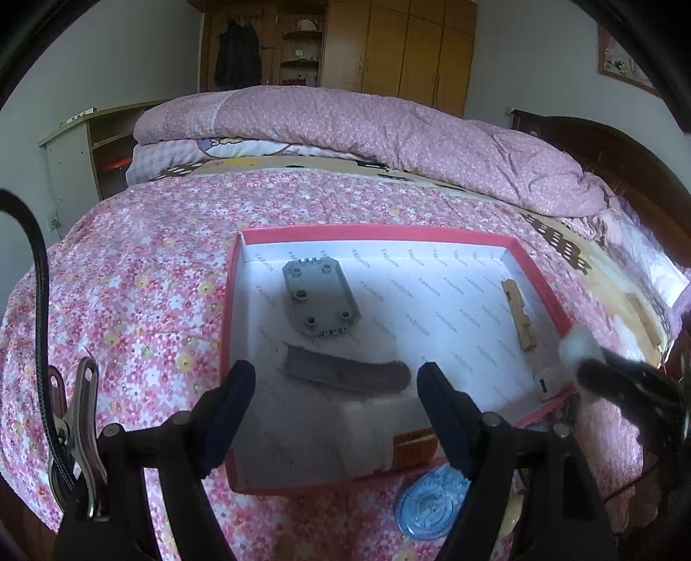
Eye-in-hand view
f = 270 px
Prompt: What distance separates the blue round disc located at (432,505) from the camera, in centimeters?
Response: 10.5 cm.

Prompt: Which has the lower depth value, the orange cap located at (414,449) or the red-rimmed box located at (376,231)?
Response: The orange cap.

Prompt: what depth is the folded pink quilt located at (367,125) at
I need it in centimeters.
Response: 57.6 cm.

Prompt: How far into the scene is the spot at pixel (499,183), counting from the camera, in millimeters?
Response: 565 mm.

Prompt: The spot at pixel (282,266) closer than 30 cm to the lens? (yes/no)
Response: Yes.

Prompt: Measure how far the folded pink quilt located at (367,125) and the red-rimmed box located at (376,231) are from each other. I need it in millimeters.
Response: 526 mm.

